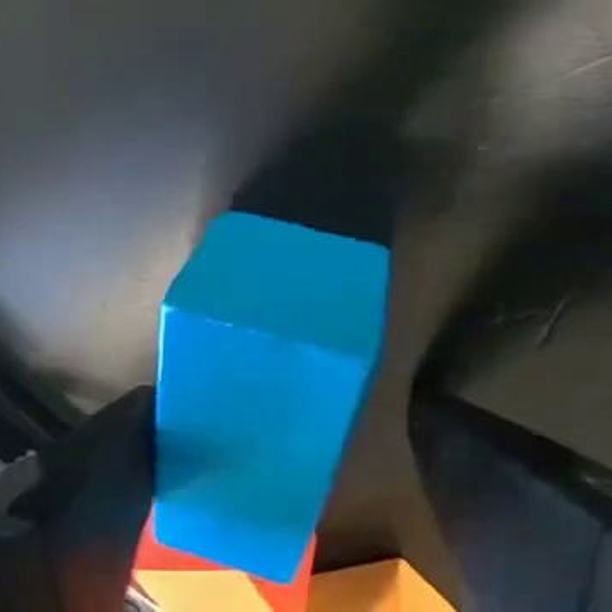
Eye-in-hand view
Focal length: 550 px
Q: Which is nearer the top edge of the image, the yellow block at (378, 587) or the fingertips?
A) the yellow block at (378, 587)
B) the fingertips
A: B)
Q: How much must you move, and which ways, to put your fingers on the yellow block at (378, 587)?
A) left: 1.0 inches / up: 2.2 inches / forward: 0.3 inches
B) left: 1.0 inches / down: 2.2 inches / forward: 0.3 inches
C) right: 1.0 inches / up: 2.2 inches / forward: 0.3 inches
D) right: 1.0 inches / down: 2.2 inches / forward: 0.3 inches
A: D)
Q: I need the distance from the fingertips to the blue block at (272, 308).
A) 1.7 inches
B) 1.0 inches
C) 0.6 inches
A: A)
